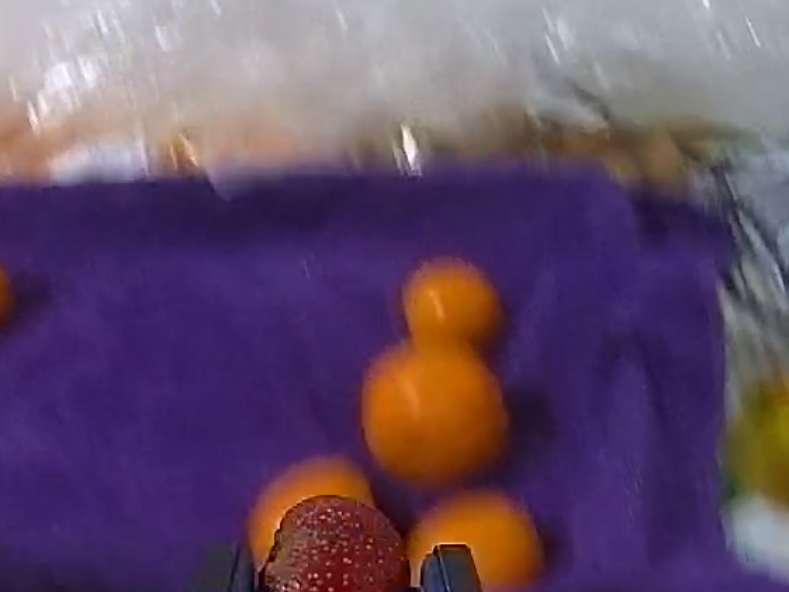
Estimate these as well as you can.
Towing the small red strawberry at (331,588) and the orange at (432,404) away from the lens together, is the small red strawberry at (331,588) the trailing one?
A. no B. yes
B
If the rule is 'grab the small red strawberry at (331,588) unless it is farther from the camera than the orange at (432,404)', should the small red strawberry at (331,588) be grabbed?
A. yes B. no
A
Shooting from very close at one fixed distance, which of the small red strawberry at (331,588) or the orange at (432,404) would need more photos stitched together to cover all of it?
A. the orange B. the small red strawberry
A
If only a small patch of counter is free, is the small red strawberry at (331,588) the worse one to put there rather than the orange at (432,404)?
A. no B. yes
A
